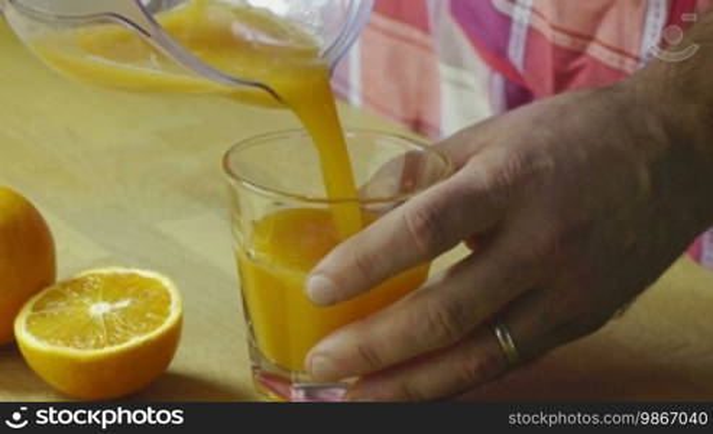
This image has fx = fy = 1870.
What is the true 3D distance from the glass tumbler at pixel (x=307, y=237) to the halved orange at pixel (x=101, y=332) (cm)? Just about 9.3 cm.
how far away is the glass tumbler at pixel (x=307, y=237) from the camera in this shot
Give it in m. Its depth is about 0.733 m.
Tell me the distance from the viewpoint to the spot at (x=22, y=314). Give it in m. Roughly 0.766 m from the viewpoint.
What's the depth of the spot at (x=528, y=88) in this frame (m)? Roughly 1.036 m from the viewpoint.
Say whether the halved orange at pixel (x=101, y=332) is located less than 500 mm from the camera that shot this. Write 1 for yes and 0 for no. 0
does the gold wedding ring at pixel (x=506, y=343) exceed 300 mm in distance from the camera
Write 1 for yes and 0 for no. 1
